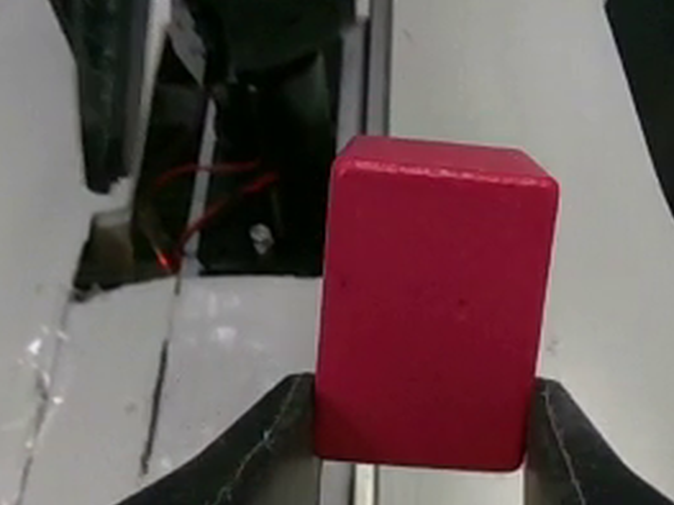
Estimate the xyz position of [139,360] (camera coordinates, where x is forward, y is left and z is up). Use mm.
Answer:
(508, 95, -53)

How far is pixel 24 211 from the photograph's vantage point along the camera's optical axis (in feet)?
1.902

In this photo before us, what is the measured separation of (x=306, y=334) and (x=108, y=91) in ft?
1.203

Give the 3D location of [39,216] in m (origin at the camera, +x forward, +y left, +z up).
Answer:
(0.577, 0.162, 0.019)

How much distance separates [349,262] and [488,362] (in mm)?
23

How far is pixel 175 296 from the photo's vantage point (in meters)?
0.528

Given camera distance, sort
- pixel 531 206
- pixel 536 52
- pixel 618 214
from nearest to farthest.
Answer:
1. pixel 531 206
2. pixel 618 214
3. pixel 536 52

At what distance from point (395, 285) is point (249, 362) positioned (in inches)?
14.50

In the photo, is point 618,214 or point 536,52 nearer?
point 618,214

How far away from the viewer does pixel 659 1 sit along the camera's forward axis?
0.545ft

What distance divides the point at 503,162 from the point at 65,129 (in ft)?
1.684

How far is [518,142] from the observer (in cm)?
57.1

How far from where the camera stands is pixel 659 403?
0.460 meters

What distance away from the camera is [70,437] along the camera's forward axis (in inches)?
19.18

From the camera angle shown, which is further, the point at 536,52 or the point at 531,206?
the point at 536,52

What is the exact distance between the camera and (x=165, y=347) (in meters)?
0.511

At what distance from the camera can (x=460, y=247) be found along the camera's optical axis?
13.4 centimetres

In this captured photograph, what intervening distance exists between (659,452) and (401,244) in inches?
13.85

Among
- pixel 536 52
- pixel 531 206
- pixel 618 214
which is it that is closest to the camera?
pixel 531 206

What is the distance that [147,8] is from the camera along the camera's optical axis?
0.499 feet

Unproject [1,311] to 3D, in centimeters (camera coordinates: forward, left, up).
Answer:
(54.0, 17.1, -3.1)

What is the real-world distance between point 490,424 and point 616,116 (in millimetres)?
473
